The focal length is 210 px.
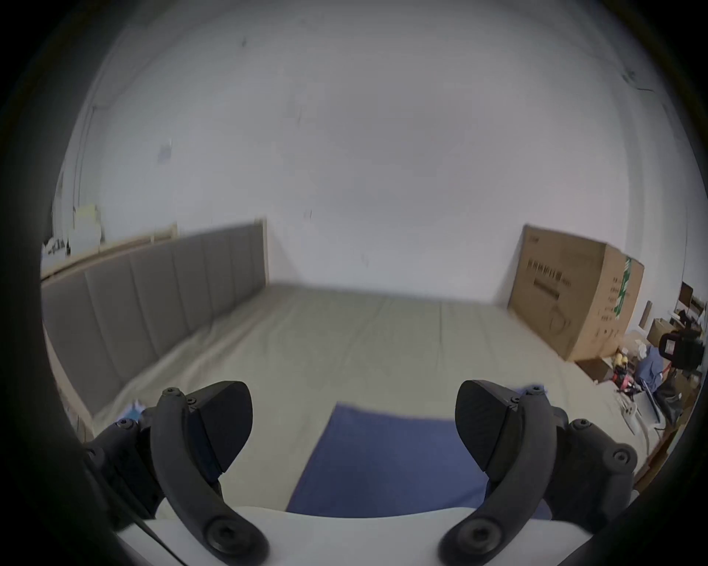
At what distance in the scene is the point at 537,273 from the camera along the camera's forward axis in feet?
2.679

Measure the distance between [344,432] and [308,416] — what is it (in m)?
0.092

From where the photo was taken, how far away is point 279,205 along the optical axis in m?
1.091

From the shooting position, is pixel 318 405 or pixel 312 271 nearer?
pixel 318 405

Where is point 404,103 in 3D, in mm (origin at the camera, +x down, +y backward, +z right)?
(-961, -818, 266)

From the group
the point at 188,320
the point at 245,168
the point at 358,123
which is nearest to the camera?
the point at 188,320

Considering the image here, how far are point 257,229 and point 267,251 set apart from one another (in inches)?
6.83

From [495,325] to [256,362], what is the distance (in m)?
1.001

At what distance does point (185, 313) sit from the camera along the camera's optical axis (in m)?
0.589

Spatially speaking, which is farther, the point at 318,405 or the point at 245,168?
the point at 245,168

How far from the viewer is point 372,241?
1.098m

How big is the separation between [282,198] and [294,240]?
0.258 m

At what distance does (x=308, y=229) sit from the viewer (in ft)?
3.670

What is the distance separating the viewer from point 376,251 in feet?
3.652

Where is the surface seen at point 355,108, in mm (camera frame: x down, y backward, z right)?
(-941, -862, 6)

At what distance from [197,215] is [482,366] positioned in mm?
1822

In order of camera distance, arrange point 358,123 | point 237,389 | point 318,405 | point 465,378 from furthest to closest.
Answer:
point 358,123 > point 465,378 > point 318,405 > point 237,389

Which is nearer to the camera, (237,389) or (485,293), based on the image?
(237,389)

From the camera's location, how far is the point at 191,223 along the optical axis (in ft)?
3.905

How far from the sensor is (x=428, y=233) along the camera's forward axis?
1044 mm

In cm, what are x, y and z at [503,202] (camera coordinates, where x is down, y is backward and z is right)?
(-45.4, -92.3, 83.1)

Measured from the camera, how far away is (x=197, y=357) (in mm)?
513

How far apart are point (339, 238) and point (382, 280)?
0.334 m
